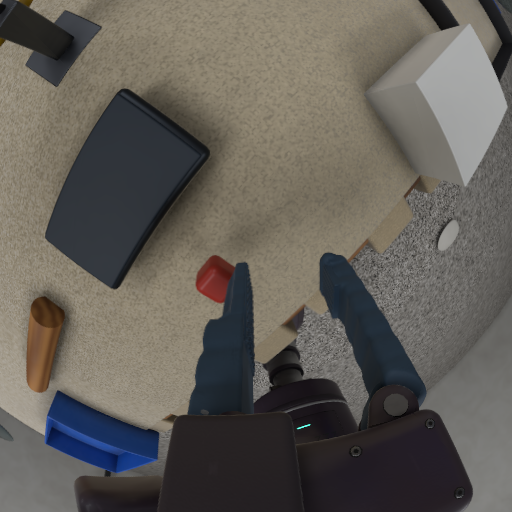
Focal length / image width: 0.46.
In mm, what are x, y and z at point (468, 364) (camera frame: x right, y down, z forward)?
(3647, 1862, 2498)

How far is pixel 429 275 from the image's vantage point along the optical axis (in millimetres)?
1486

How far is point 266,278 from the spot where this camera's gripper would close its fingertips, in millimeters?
101

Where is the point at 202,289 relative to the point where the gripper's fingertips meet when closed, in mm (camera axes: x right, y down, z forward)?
(-44, 10, 4)

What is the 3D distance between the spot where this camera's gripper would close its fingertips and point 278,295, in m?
0.124

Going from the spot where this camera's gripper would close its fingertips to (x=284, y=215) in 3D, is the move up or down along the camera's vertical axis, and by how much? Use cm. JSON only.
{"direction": "up", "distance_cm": 6.8}

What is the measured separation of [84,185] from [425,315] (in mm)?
2388

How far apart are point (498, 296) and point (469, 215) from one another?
2.279 meters

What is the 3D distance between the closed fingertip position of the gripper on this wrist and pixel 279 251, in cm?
9.5

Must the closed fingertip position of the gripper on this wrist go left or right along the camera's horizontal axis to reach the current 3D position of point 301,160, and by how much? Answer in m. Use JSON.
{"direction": "right", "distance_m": 0.055}

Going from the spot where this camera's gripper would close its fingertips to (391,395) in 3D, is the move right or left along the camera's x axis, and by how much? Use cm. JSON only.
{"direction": "right", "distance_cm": 6.0}

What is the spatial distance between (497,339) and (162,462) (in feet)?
19.370

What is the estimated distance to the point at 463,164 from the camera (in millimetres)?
175

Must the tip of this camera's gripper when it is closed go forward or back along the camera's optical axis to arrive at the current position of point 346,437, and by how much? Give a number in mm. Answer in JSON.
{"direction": "back", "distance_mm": 147}

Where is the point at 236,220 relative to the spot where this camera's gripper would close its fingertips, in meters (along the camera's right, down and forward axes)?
(-0.018, -0.061, 0.060)

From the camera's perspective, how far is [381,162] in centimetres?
25.7

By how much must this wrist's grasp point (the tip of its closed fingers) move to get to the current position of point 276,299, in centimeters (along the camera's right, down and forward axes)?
(3.3, 4.0, 11.7)

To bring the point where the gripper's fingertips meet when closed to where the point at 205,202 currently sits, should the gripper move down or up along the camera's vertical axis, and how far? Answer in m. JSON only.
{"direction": "up", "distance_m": 0.079}

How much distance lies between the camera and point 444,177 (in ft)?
0.704

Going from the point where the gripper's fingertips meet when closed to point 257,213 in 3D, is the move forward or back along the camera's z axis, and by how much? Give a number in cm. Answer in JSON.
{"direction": "forward", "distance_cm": 6.0}
